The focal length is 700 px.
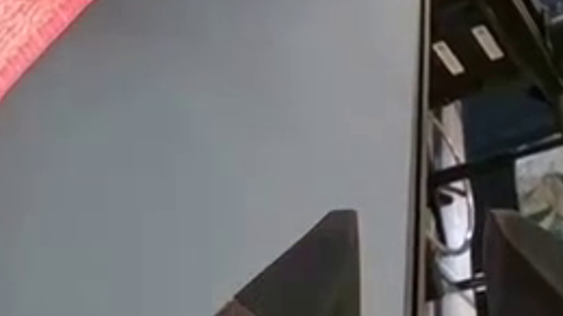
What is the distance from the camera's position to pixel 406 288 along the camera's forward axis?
0.34 m

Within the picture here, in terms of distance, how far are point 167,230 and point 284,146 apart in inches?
3.24

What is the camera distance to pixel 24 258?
19.4 cm

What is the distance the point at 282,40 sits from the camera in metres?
0.33

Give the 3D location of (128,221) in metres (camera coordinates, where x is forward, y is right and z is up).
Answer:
(0.225, -0.047, -0.020)

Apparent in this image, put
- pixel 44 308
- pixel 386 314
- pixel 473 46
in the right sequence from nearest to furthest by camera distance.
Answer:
pixel 44 308 → pixel 386 314 → pixel 473 46

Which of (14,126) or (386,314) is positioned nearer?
(14,126)

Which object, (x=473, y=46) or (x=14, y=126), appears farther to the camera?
(x=473, y=46)

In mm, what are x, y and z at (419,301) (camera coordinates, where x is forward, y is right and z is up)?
(348, 69, -72)

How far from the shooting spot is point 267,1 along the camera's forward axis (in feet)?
1.07

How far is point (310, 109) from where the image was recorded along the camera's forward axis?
12.91 inches

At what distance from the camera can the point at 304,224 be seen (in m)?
0.30

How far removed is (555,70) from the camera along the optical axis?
26.77 inches

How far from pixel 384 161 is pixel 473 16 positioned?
1.017ft

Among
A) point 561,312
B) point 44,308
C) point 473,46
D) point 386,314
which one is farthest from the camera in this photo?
point 473,46

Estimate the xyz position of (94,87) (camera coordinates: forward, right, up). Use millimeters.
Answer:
(229, -59, 23)

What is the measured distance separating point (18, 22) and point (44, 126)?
0.03 m

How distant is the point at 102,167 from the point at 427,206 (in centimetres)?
21.8

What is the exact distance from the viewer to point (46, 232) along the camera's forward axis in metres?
0.20

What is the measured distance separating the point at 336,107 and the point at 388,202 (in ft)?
0.19

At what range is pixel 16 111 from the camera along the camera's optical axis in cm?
20.4
